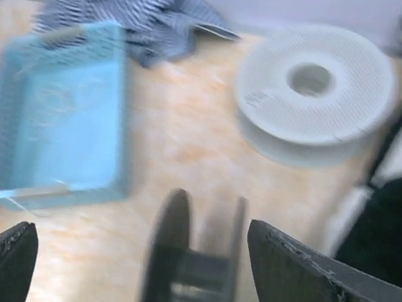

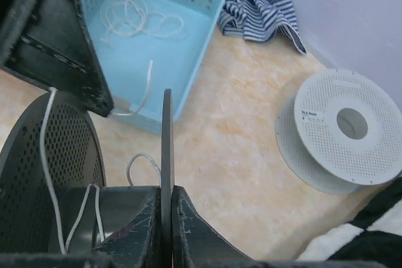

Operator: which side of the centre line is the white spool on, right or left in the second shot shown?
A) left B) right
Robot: B
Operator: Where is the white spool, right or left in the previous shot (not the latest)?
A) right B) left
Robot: A
